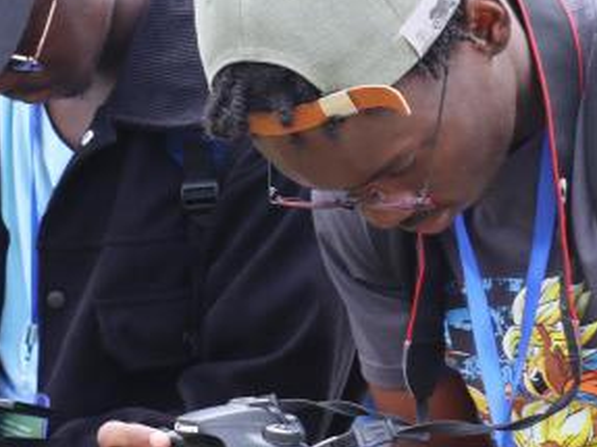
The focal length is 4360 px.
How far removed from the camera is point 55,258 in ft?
18.0

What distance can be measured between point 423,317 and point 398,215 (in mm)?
289

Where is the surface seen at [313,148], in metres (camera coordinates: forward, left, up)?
(4.30, -0.01, 0.07)

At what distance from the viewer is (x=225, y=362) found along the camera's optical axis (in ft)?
17.5

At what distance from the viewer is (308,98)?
4.25 m

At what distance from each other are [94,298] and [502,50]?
41.0 inches

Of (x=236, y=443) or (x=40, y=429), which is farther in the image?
(x=40, y=429)

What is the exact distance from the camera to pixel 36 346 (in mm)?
5555

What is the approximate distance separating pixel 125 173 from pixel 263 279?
0.75 ft

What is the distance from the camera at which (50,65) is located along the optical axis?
5.28 meters

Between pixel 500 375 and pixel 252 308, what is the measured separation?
758 mm

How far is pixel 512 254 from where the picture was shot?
14.8ft

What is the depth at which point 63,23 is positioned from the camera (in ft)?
17.4

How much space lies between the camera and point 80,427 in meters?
5.33

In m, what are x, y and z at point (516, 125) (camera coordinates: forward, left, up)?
(4.49, -0.23, 0.10)

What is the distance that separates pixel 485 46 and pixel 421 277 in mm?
329

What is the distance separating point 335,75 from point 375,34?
57mm

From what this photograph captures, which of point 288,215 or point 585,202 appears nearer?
point 585,202

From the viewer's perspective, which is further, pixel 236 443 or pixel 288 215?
pixel 288 215

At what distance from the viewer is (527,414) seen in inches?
179

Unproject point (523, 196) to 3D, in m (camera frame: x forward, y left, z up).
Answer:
(4.51, -0.23, 0.03)
